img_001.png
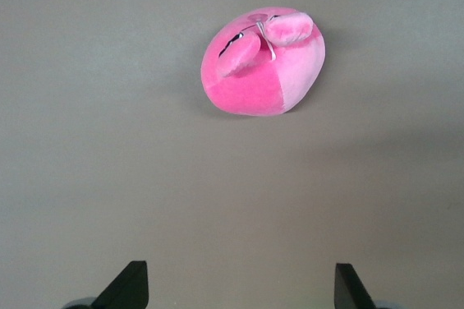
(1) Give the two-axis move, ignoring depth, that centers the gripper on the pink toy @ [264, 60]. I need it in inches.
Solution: Pointing the fingers straight at the pink toy @ [264, 60] calls for a shift of 0.5 inches to the right and 6.4 inches up.
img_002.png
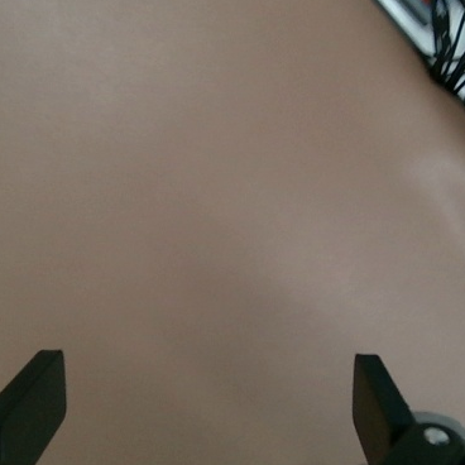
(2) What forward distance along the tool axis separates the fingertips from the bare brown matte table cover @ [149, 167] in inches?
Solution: The forward distance from the fingertips along the gripper's pointing direction to the bare brown matte table cover @ [149, 167] is 15.6 inches.
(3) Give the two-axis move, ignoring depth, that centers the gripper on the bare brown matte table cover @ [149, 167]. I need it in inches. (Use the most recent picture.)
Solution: To line the gripper up with the bare brown matte table cover @ [149, 167], it should move 3.7 inches to the left and 2.5 inches up.
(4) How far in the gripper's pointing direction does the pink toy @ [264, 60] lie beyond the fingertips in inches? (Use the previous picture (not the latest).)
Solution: The forward distance from the fingertips along the gripper's pointing direction to the pink toy @ [264, 60] is 8.7 inches.
